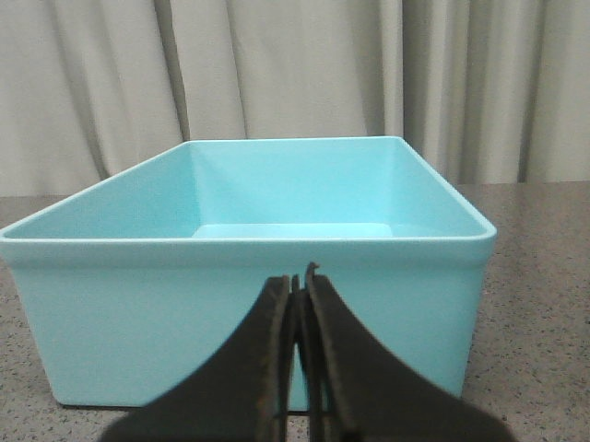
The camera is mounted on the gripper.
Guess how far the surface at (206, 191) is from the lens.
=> Roughly 519 mm.
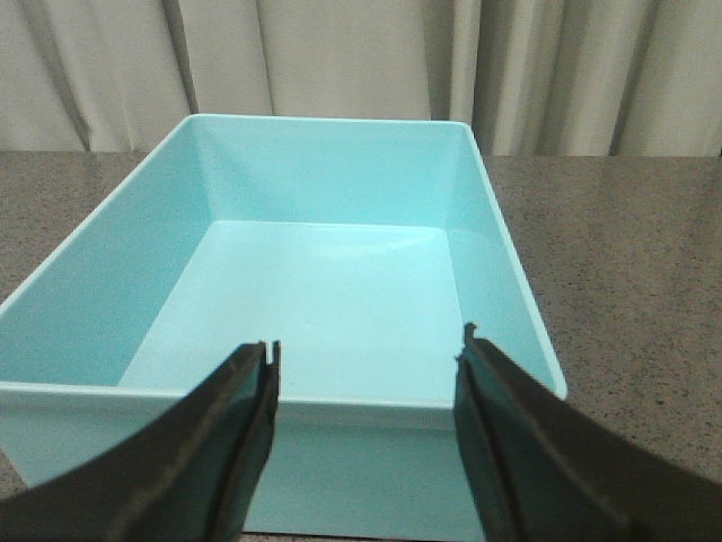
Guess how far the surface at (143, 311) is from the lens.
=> Roughly 377 mm.
